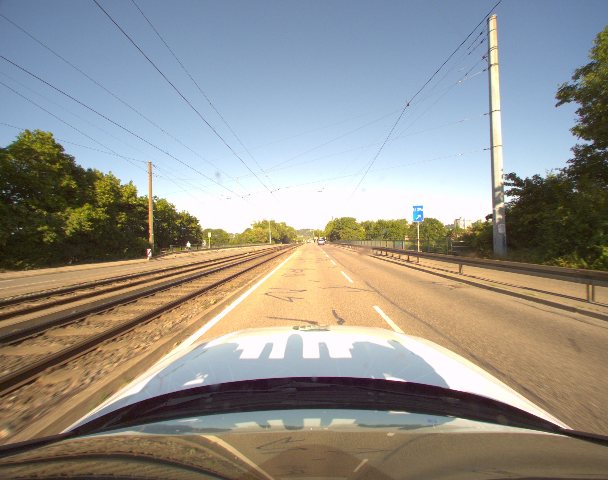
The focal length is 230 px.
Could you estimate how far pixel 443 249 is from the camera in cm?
1616

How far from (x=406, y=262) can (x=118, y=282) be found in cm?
1373

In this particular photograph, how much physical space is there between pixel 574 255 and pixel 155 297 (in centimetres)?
1398

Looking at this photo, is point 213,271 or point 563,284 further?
point 213,271

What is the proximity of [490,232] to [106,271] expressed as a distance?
23411 millimetres

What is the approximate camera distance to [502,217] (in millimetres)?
13640

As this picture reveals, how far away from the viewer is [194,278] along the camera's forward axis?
8.84m

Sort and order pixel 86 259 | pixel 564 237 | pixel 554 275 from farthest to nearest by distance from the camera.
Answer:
pixel 86 259, pixel 564 237, pixel 554 275

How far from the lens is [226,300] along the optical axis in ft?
17.9

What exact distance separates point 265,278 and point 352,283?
142 inches

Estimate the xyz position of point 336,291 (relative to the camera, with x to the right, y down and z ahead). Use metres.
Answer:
(0.84, 1.57, 6.82)

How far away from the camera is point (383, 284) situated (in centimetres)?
768

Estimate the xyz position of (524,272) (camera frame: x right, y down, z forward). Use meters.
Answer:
(5.88, 0.90, 6.18)

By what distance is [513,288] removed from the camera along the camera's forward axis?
6.12 meters

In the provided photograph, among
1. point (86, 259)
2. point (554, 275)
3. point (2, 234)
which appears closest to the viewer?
point (554, 275)

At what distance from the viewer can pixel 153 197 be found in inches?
1202

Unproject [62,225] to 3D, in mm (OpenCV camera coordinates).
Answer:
(-19196, -984, 17749)

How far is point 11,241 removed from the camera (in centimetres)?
1539

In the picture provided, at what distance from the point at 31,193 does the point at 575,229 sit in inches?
1439

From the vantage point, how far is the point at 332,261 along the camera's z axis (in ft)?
50.8

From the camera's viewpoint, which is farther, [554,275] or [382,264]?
[382,264]

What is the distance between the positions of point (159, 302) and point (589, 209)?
1426 cm

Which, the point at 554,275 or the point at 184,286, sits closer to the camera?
the point at 554,275
